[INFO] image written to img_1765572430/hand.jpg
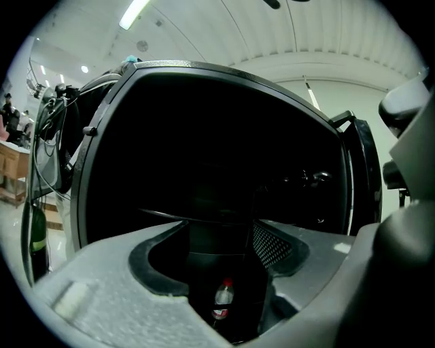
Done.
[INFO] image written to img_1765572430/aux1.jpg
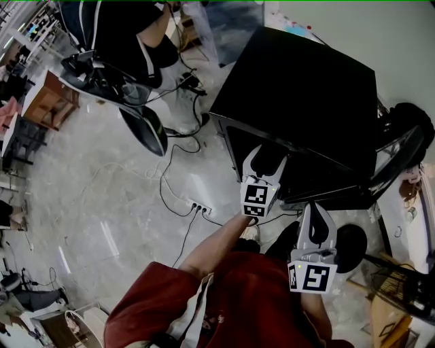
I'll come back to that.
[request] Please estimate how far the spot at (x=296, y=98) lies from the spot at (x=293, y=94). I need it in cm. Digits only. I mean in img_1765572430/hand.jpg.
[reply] 0.8
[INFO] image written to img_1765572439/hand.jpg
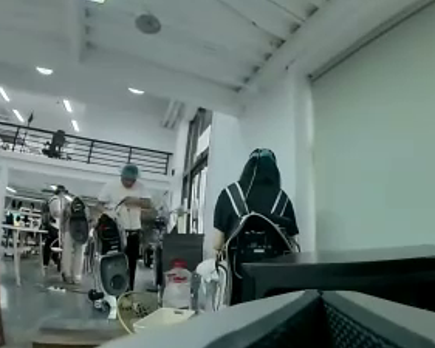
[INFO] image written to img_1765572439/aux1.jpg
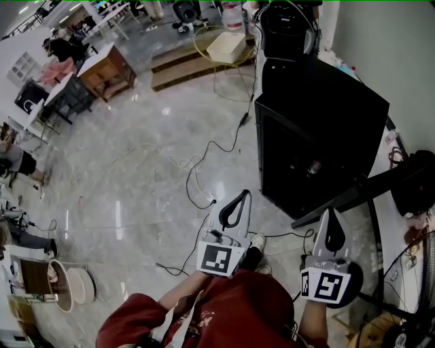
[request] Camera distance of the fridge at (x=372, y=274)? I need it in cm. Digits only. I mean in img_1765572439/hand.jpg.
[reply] 24.6
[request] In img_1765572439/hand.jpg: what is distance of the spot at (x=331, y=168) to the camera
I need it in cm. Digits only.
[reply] 167.3
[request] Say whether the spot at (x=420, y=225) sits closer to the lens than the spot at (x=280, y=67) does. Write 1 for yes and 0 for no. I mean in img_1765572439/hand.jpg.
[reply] 1
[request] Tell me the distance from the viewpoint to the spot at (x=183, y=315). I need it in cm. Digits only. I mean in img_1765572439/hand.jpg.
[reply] 128.8
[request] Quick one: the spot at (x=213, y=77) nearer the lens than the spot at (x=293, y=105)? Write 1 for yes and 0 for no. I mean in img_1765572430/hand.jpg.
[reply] 1
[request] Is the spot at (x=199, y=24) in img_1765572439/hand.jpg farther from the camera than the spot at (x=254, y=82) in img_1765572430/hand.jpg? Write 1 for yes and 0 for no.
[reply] 1
